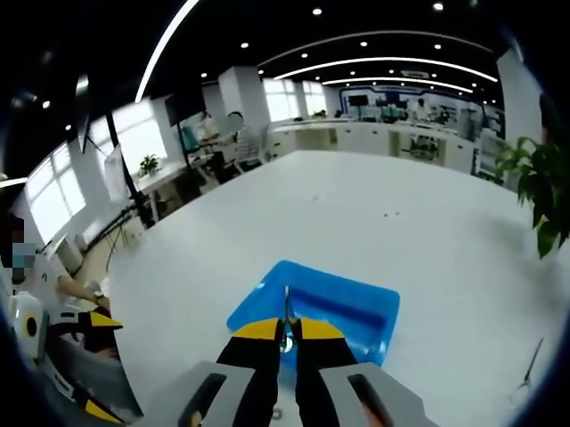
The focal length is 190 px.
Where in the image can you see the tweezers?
(287, 300)

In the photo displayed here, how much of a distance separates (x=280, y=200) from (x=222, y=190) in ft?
1.022

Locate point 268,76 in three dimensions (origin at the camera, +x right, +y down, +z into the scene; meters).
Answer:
(-0.530, -4.453, 4.162)

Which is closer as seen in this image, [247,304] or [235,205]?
[247,304]

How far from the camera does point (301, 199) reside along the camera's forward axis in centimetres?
52.8

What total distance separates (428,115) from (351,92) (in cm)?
285.3

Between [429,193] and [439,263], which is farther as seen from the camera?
[429,193]

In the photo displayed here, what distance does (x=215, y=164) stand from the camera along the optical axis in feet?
7.563

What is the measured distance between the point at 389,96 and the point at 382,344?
5947 millimetres

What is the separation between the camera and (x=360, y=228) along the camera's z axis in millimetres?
374

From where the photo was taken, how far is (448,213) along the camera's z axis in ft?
1.151

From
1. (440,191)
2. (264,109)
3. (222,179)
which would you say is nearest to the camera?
(440,191)

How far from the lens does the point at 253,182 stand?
72.6 cm

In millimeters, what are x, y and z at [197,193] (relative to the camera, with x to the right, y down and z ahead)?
(-1002, -401, 1923)

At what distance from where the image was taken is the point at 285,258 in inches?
13.41

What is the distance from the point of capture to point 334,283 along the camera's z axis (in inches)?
8.78

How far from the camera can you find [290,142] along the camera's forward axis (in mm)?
2978

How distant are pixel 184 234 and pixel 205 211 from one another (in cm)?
12.8
